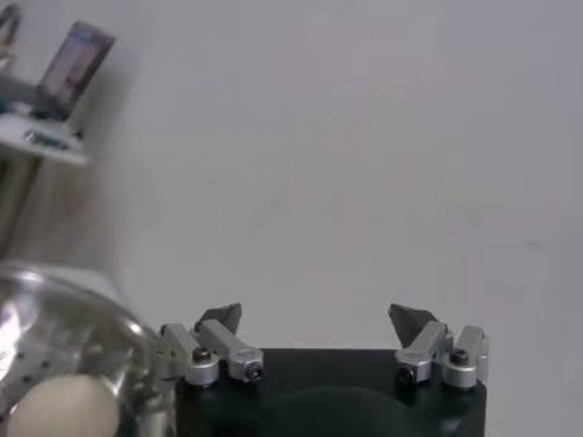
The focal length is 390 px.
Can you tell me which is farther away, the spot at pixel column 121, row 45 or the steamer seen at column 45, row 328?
spot at pixel column 121, row 45
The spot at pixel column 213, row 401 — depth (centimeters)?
13.3
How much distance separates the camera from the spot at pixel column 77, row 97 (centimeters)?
98.6
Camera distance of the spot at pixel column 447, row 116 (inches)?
16.7
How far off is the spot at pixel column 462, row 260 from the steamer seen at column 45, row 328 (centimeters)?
41.3
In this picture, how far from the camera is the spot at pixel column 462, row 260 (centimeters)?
37.9
